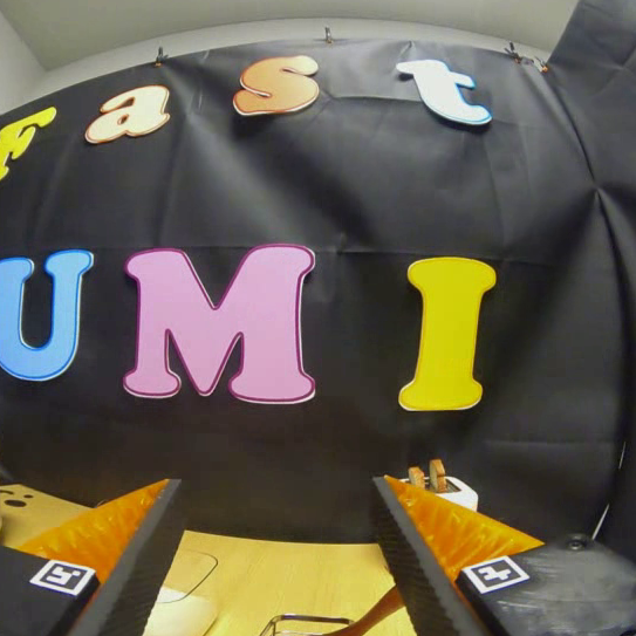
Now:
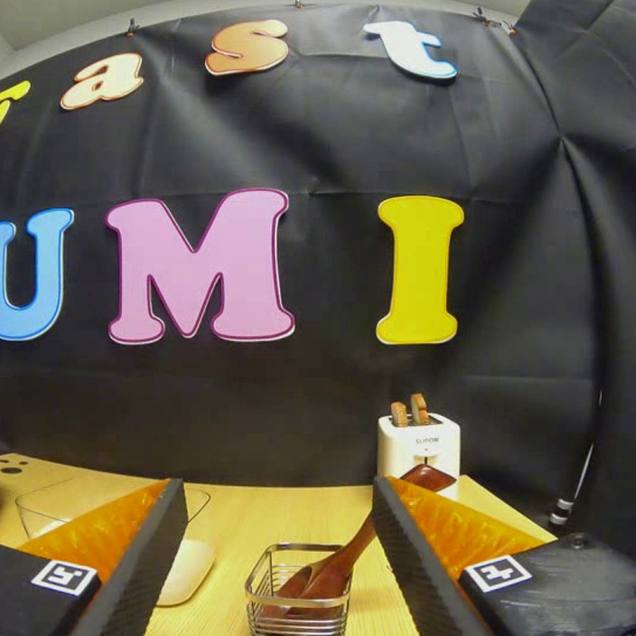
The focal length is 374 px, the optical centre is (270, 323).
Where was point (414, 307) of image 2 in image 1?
[439, 374]
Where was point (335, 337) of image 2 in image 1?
[356, 402]
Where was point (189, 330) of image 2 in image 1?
[205, 389]
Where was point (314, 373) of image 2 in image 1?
[332, 436]
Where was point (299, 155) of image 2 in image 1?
[327, 208]
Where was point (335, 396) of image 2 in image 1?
[352, 460]
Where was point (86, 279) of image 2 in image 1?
[102, 327]
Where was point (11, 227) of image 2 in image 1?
[29, 264]
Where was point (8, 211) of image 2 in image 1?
[27, 246]
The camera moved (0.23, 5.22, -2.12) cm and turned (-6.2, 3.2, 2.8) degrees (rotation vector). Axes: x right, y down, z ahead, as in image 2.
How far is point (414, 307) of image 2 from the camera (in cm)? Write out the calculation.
Match in image 1: (439, 374)
Lens distortion: too large to triangulate
Depth by eye ≈ 64.1 cm
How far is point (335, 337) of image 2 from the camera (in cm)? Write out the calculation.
Match in image 1: (356, 402)
Lens distortion: too large to triangulate
Depth by eye ≈ 67.0 cm
